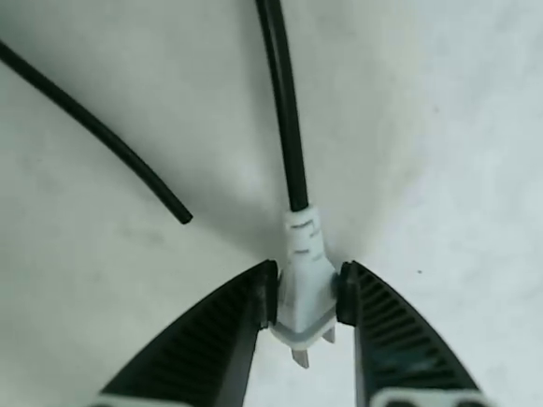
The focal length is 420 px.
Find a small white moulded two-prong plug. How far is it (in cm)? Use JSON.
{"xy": [301, 245], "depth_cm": 11.2}
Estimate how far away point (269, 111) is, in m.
0.10
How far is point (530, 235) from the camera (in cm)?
11.5
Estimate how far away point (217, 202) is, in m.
0.12
